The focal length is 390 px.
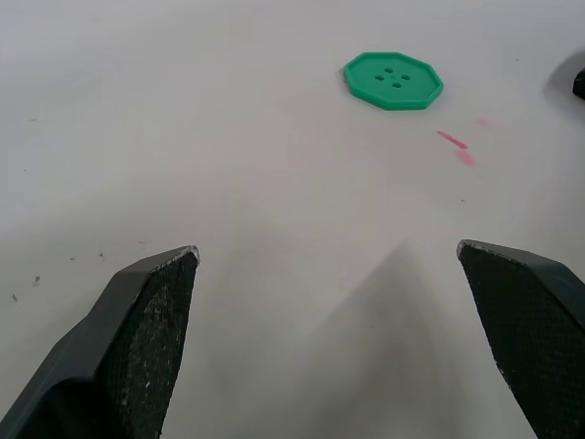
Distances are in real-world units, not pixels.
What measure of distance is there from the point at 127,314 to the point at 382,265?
0.267 ft

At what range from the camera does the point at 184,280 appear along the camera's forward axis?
9.3 cm

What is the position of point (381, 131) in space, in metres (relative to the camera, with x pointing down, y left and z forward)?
(-0.038, -0.039, 0.168)

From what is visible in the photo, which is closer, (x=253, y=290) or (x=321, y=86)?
(x=253, y=290)

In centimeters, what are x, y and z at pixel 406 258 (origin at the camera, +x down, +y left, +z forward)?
(1.3, -3.7, 12.5)

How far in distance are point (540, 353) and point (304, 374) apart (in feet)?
0.178

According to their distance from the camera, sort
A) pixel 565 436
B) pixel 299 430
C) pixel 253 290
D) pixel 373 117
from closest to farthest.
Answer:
pixel 565 436, pixel 299 430, pixel 253 290, pixel 373 117

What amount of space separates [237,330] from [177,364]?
0.83 inches

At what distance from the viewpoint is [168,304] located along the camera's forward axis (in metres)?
0.082

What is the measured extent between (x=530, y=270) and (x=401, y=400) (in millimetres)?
48

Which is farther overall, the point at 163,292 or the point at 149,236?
the point at 149,236

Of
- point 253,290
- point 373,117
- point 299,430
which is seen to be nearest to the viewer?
point 299,430

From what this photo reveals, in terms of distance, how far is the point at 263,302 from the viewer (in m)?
0.113

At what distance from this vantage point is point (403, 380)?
0.101 m

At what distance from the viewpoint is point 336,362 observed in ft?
0.339

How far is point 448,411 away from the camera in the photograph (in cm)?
9.5

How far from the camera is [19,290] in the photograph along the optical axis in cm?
11.3

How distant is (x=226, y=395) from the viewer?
0.095 m

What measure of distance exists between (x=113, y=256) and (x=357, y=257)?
0.252ft

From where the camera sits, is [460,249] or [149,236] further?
[149,236]

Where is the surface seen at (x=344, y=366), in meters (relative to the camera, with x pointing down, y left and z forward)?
(0.039, -0.014, 0.103)

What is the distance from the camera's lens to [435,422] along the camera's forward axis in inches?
3.69
